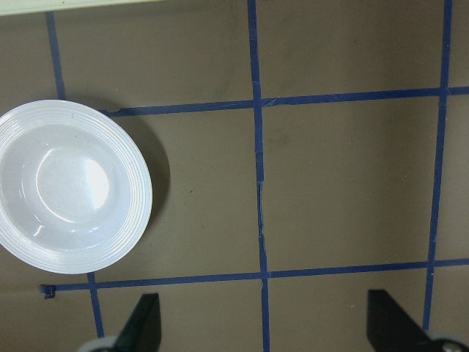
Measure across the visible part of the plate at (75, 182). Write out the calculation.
Real size ≈ 21.9 cm
Edge pixels: (76, 103), (76, 273)
Size in the image = 273 - 103 = 170 px
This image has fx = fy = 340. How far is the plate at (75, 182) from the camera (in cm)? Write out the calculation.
Distance from the camera = focal length * real size / size in the image = 340 * 21.9 / 170 = 43.8 cm
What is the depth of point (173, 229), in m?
0.469
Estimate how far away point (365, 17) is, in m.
0.411
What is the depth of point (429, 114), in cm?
43.7
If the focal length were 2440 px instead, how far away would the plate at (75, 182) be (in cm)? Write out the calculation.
Distance from the camera = focal length * real size / size in the image = 2440 * 21.9 / 170 = 314.3 cm
